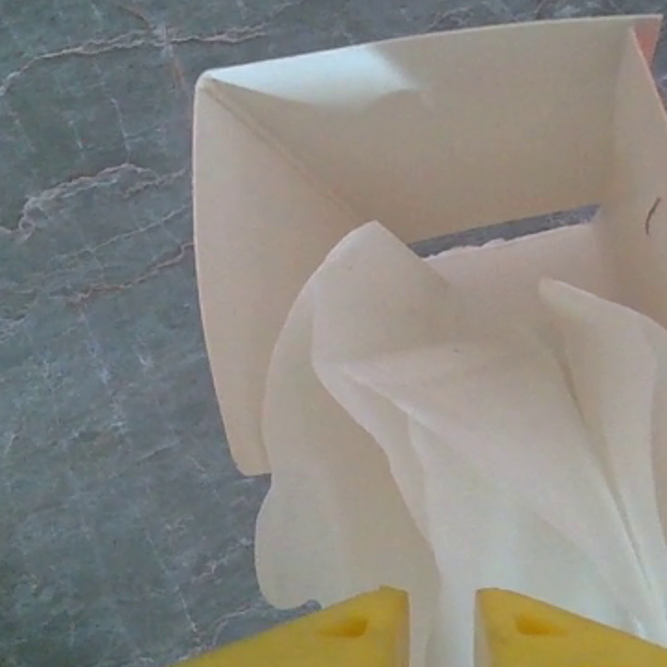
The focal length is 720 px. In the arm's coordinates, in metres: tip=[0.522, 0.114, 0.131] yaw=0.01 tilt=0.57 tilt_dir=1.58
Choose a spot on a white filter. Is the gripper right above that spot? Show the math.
White filter: pixel (551, 452)
Going straight down, the gripper lands at: (445, 524)
Gap right in the image ≈ 0.014 m
Gap up in the image ≈ 0.022 m
Image right, in the arm's axes = (cos(yaw), sin(yaw)) = (cos(0.01), sin(0.01)) = (1.000, 0.010)
Image up, in the arm's axes = (-sin(yaw), cos(yaw)) = (-0.010, 1.000)
Move = gap right × image right + gap up × image up = 0.014 × (1.000, 0.010) + 0.022 × (-0.010, 1.000) = (0.014, 0.022) m
New position = tip + move = (0.522, 0.114) + (0.014, 0.022) = (0.536, 0.136) m
Distance to move = √(0.014² + 0.022²) = 0.026 m
Lined up (within 0.02 m)? 0.026 ≥ 0.02, so no
